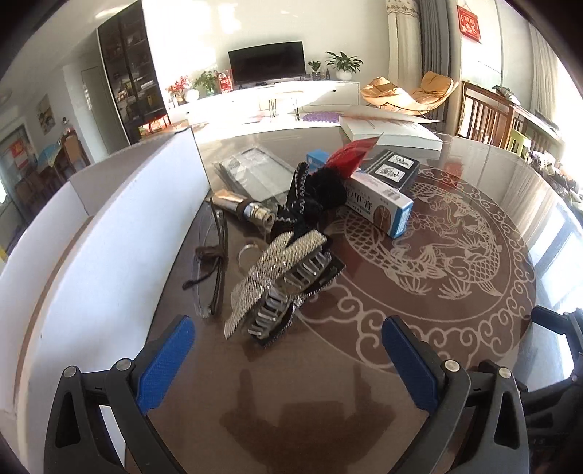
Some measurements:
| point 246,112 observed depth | 235 cm. |
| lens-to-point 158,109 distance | 226 cm. |
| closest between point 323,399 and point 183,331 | Point 183,331. |
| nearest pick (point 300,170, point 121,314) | Point 121,314. |
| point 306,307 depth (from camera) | 18 cm. |
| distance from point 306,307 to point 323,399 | 7 cm. |
